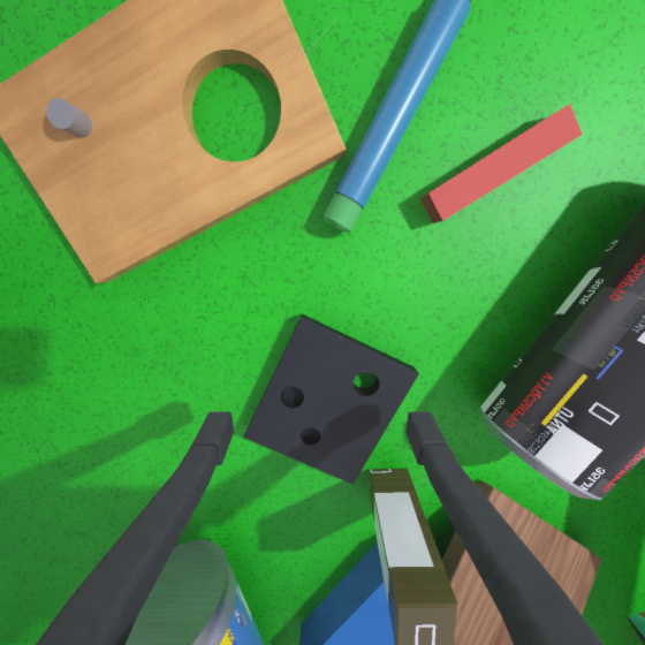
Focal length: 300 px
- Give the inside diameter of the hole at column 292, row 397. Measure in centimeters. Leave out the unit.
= 1.2
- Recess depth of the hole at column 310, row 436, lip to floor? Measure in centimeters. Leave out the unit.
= 0.5
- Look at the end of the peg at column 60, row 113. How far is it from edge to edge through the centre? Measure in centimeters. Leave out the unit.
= 1.1
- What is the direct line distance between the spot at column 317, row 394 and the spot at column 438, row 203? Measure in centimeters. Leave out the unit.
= 10.5
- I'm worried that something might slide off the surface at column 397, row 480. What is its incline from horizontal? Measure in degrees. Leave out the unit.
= 90
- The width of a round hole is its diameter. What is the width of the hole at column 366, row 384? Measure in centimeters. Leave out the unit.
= 1.3
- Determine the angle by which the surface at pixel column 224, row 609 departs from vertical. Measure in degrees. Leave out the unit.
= 7
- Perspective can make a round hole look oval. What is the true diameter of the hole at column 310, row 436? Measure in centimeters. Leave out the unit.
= 1.1
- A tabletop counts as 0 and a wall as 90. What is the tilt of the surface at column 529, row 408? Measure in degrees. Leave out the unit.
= 66
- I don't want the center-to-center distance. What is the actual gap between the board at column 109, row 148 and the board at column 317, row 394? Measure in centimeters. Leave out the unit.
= 5.7
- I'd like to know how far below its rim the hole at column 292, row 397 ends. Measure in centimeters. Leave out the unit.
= 0.6
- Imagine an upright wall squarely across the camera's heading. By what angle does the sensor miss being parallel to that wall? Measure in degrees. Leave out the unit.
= 77
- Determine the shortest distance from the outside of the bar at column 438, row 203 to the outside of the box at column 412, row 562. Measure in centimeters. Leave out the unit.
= 13.3
